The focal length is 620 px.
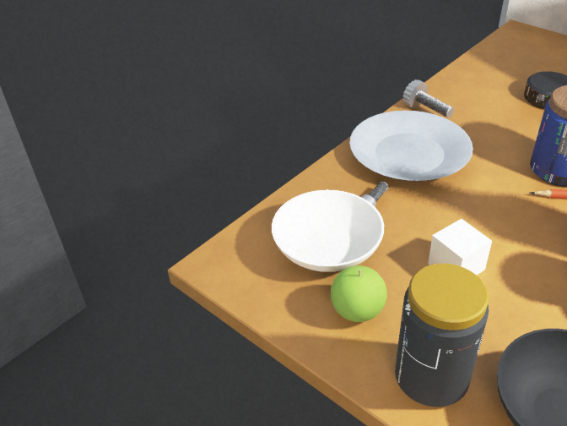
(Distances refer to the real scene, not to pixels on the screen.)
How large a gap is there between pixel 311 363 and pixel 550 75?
727mm

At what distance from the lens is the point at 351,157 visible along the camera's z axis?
98.8 cm

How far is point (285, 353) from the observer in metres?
0.71

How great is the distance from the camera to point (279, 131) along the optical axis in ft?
8.90

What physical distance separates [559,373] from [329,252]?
0.31 m

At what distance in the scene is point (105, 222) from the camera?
2306 mm

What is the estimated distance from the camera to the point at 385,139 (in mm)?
1016

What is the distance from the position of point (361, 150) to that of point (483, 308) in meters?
0.46

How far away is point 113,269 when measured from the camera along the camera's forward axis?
2.12 meters

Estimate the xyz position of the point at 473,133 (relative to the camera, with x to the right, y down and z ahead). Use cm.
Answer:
(32.0, -13.4, 102.5)

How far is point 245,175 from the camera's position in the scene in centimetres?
248.4

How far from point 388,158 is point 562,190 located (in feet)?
0.86

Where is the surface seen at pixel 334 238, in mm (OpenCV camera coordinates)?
(70, 35, 842)

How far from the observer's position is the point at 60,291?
74.13 inches
